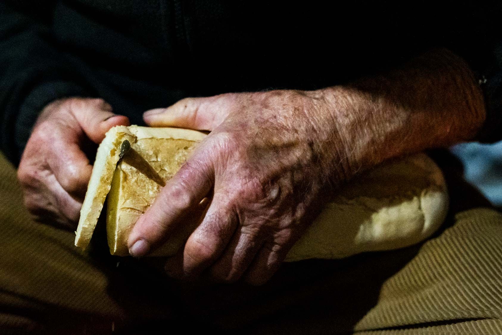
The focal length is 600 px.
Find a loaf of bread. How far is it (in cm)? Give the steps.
Pixel: (331, 233)
Edge pixels: (90, 183), (444, 213)
Apparent size = √((444 − 90)² + (213 − 183)²) = 355 px
Physical size ≈ 27.0 cm
Distance = focal length × physical size ÷ apparent size = 600 × 27.0 ÷ 355 = 45.6 cm
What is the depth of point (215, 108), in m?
0.443
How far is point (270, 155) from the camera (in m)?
0.416
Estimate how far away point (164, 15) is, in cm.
48.2
